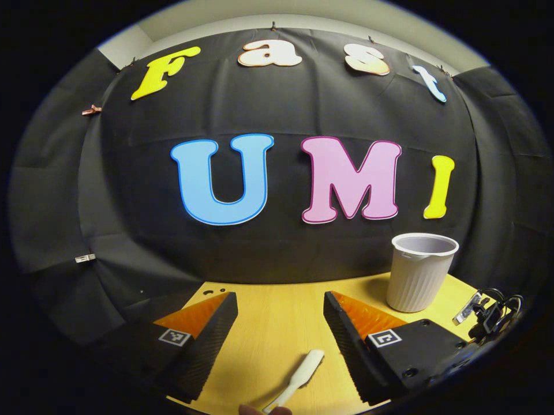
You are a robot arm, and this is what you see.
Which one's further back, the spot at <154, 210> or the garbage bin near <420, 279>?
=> the spot at <154, 210>
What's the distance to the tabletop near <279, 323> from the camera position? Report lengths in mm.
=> 415 mm
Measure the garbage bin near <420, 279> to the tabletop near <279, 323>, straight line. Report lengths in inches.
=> 16.0 in
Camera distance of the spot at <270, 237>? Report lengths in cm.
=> 55.5 cm
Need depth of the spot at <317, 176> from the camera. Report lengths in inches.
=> 19.8 in
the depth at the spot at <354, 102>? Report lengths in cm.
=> 44.2 cm
